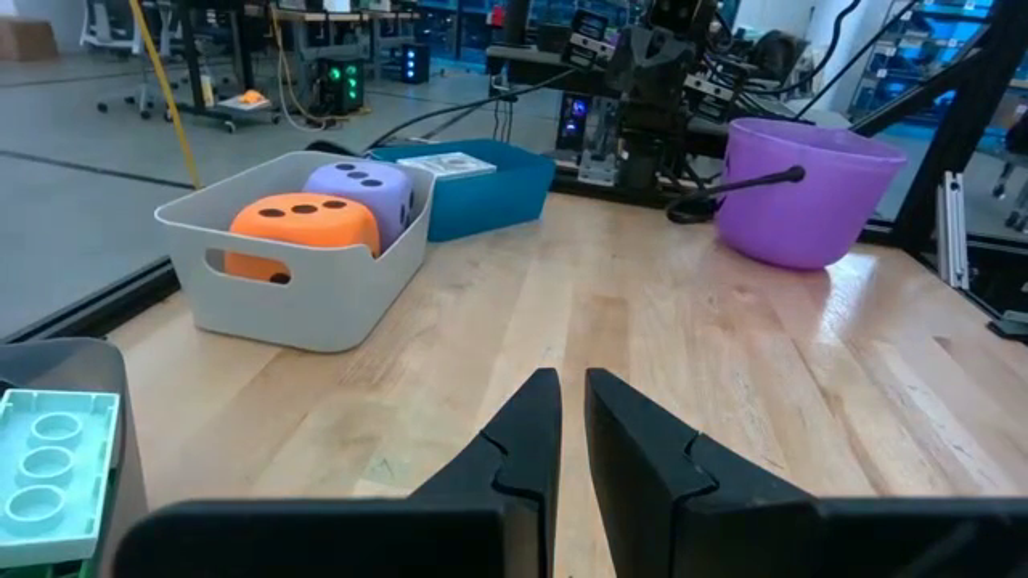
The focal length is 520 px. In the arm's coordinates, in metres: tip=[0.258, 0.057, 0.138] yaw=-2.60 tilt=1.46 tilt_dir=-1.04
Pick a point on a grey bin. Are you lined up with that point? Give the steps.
Grey bin: at (315, 313)
Where the gripper would land if it went straight down: below the image
Offset right in the image: about -0.128 m
Offset up in the image: about 0.200 m
Image right, in the arm's axes = (cos(yaw), sin(yaw)) = (cos(-2.60), sin(-2.60)) = (-0.857, -0.516)
Image up, in the arm's axes = (-sin(yaw), cos(yaw)) = (0.516, -0.857)
Move = offset right * image right + offset up * image up = -0.128 * (-0.857, -0.516) + 0.200 * (0.516, -0.857) = (0.213, -0.105) m
Target = tip + move = (0.258, 0.057) + (0.213, -0.105) = (0.471, -0.048) m
Distance to move = sqrt(0.213^2 + (-0.105)^2) = 0.237 m
Lined up (within 0.02 m)? 0.237 >= 0.02, so no
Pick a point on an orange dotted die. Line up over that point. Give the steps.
Orange dotted die: at (309, 219)
Where the gripper would land if it went straight down: below the image
Offset right in the image: about -0.141 m
Offset up in the image: about 0.234 m
Image right, in the arm's axes = (cos(yaw), sin(yaw)) = (cos(-2.60), sin(-2.60)) = (-0.857, -0.516)
Image up, in the arm's axes = (-sin(yaw), cos(yaw)) = (0.516, -0.857)
Move = offset right * image right + offset up * image up = -0.141 * (-0.857, -0.516) + 0.234 * (0.516, -0.857) = (0.242, -0.128) m
Target = tip + move = (0.258, 0.057) + (0.242, -0.128) = (0.500, -0.071) m
Distance to move = sqrt(0.242^2 + (-0.128)^2) = 0.274 m
Lined up before the move (within 0.02 m)? 0.274 >= 0.02, so no
